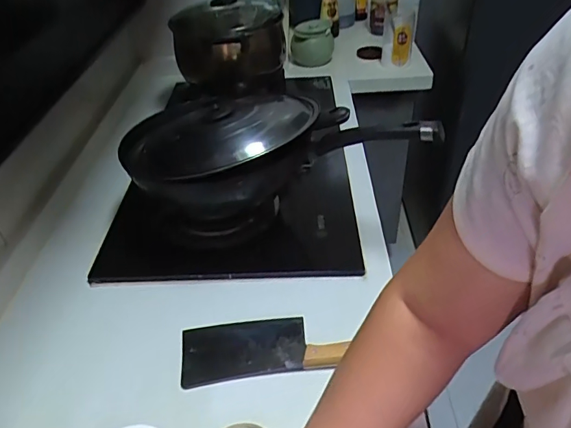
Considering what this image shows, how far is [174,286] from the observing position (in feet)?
2.449

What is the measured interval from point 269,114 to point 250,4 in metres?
0.384

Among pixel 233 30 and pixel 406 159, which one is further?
pixel 406 159

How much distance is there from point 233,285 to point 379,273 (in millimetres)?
228

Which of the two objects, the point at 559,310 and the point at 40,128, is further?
the point at 40,128

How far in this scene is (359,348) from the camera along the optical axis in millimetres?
409

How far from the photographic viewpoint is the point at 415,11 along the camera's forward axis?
1244 millimetres

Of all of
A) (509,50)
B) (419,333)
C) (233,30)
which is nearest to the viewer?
(419,333)

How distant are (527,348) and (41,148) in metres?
0.923

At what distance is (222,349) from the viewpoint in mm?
634

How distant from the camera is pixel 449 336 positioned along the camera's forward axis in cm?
36.6

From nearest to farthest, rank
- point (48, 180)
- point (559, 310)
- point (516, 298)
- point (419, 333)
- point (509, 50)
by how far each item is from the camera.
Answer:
point (559, 310), point (516, 298), point (419, 333), point (48, 180), point (509, 50)

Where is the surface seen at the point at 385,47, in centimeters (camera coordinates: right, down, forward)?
(25.4, -42.6, 119.9)

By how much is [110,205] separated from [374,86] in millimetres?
764

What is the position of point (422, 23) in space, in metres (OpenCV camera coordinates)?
(0.359, -0.502, 1.238)

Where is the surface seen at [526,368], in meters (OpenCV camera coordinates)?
(0.169, 0.109, 0.331)

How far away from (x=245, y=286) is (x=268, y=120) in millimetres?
259

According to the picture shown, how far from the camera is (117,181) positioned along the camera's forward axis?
1121 mm

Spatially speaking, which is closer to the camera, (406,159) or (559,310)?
(559,310)

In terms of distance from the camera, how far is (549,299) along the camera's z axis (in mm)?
287

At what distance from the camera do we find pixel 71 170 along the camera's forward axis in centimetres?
106.3

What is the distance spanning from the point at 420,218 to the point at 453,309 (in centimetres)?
109.9

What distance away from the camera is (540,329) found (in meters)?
0.304
